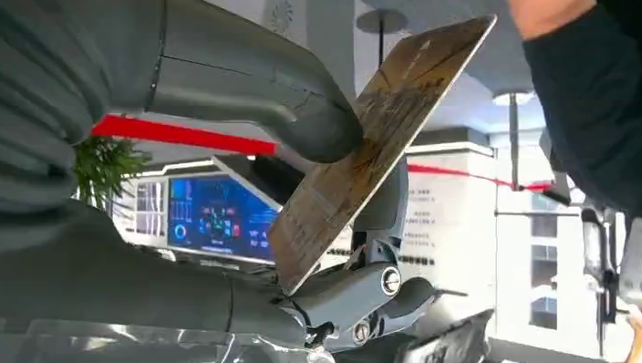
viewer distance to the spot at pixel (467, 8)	2.110 metres
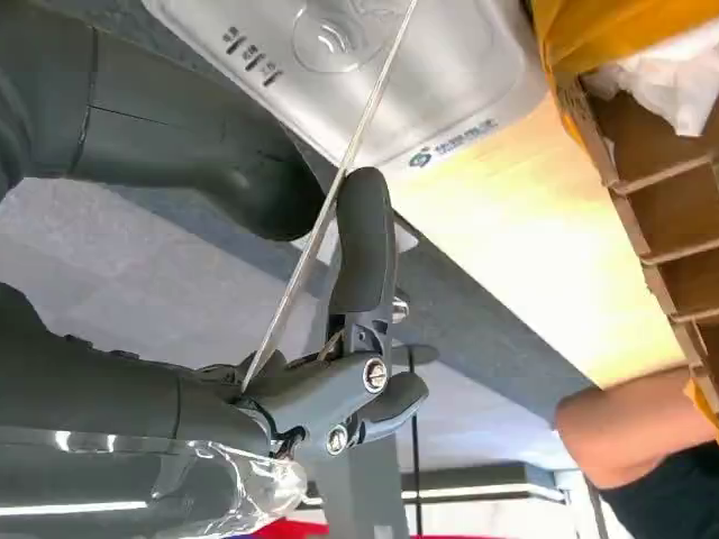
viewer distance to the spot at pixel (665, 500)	0.589 metres
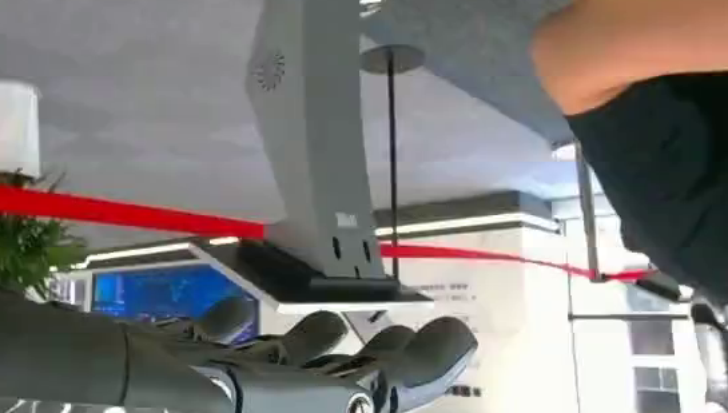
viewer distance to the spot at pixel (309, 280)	1.139 metres
